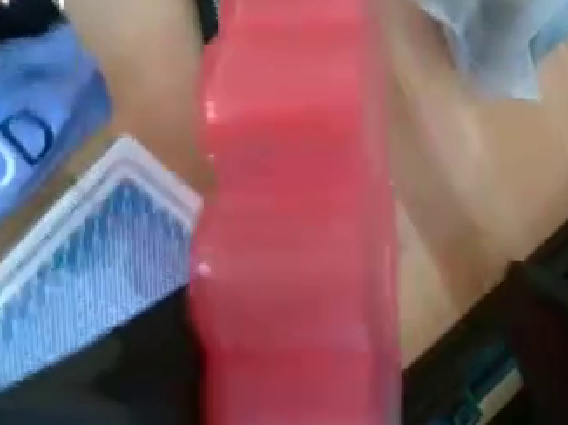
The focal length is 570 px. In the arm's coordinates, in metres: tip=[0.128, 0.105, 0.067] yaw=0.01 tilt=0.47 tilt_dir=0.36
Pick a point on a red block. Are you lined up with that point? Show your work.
Red block: at (295, 209)
Going straight down, the gripper lands at: (250, 203)
Gap right in the image ≈ -0.028 m, after correcting for the viewing angle (in raw pixels, the point is right of the landing spot)
Gap up in the image ≈ 0.024 m
Image right, in the arm's axes = (cos(yaw), sin(yaw)) = (cos(0.01), sin(0.01)) = (1.000, 0.010)
Image up, in the arm's axes = (-sin(yaw), cos(yaw)) = (-0.010, 1.000)
Move = gap right × image right + gap up × image up = -0.028 × (1.000, 0.010) + 0.024 × (-0.010, 1.000) = (-0.028, 0.024) m
Goal = tip + move = (0.128, 0.105) + (-0.028, 0.024) = (0.100, 0.129) m
Length of the move = √((-0.028)² + 0.024²) = 0.037 m
Lined up (within 0.02 m)? 0.037 ≥ 0.02, so no
